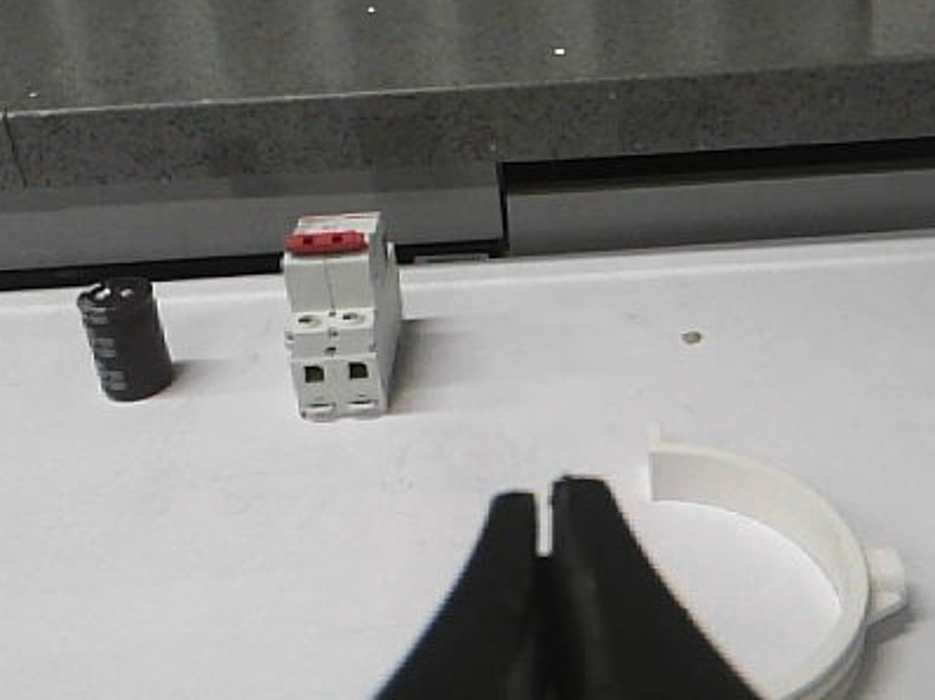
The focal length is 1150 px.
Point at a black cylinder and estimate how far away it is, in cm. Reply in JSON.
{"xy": [128, 339], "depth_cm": 48.4}
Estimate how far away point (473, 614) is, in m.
0.087
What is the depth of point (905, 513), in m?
0.396
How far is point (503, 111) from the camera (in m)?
0.541
